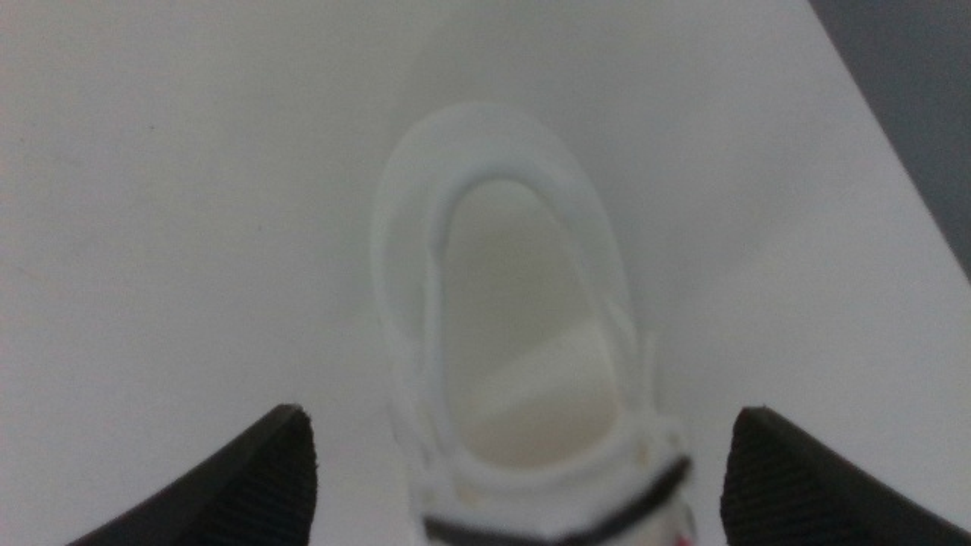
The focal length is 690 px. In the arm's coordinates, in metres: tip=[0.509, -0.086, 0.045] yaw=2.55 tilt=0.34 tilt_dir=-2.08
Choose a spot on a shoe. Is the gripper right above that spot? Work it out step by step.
Shoe: pixel (509, 305)
Going straight down, the gripper lands at: (520, 411)
Offset right in the picture: about -0.003 m
Offset up in the picture: about 0.024 m
Picture right, in the arm's axes = (cos(yaw), sin(yaw)) = (cos(2.55), sin(2.55)) = (-0.830, 0.558)
Picture up, in the arm's axes = (-sin(yaw), cos(yaw)) = (-0.558, -0.830)
Move = offset right * picture right + offset up * picture up = -0.003 * (-0.830, 0.558) + 0.024 * (-0.558, -0.830) = (-0.011, -0.022) m
New position = tip + move = (0.509, -0.086) + (-0.011, -0.022) = (0.498, -0.108) m
Distance to move = sqrt((-0.011)^2 + (-0.022)^2) = 0.025 m
Lined up (within 0.02 m)? 0.025 >= 0.02, so no
